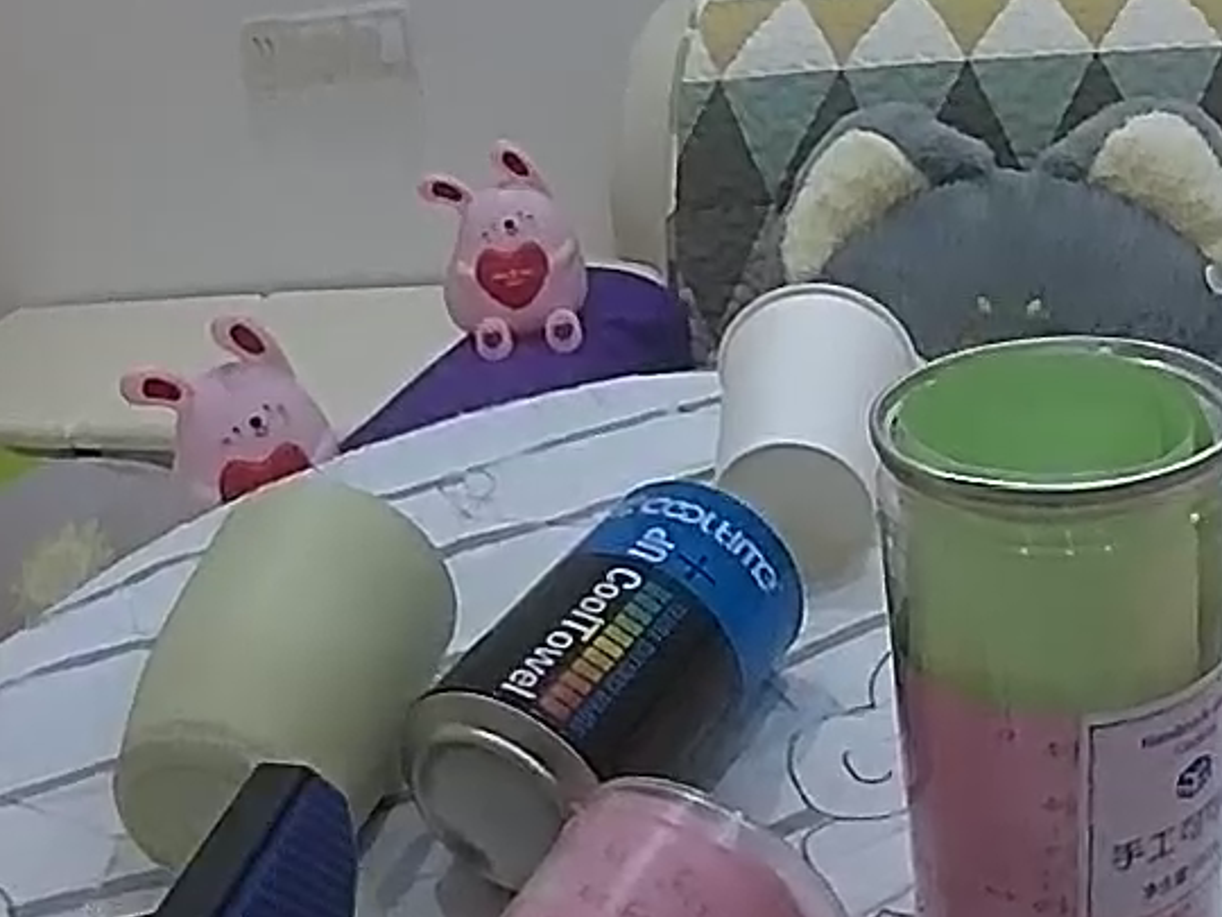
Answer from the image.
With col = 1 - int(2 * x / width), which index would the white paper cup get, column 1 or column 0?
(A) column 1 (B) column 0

B

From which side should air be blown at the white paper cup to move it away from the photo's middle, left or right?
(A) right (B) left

B

